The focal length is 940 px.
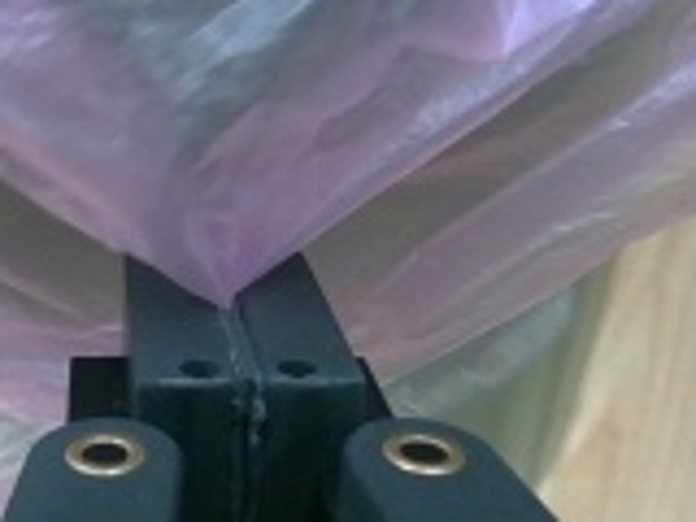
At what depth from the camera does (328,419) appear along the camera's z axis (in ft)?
0.284

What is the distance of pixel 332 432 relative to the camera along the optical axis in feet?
0.285

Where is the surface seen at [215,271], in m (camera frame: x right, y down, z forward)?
(-0.015, 0.001, 0.105)

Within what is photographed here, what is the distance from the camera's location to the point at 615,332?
0.277 m

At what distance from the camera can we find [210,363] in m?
0.088

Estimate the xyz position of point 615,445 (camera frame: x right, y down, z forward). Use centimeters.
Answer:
(6.3, 4.6, 25.0)

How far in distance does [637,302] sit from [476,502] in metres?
0.221

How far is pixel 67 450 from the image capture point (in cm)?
7.3

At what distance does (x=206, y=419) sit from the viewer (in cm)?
8.4

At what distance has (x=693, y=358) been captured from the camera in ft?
0.882

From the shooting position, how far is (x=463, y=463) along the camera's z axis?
0.259ft

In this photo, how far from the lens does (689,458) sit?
247 millimetres

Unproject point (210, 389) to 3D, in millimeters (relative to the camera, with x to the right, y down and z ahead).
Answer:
(-12, 12, 84)
